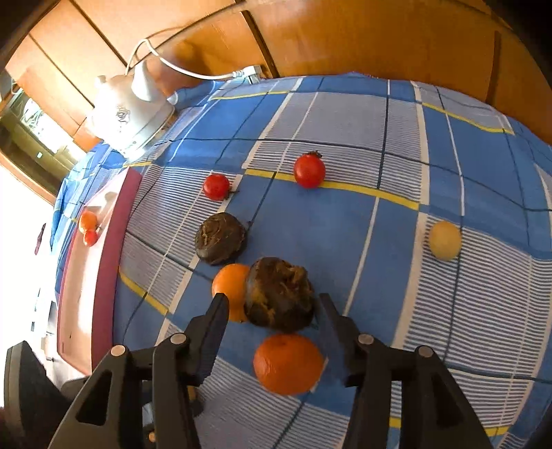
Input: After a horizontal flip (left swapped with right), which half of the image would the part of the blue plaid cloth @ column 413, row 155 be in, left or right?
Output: left
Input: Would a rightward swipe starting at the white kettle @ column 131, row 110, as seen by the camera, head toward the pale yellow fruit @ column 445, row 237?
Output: yes
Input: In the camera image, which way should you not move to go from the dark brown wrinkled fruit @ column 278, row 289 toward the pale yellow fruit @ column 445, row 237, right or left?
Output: left
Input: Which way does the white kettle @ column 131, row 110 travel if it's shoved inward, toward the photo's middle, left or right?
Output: right
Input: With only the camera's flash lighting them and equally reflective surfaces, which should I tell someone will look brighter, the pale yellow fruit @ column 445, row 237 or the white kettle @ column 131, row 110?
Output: the pale yellow fruit
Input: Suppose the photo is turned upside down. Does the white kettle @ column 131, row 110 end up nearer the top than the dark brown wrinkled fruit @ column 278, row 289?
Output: no
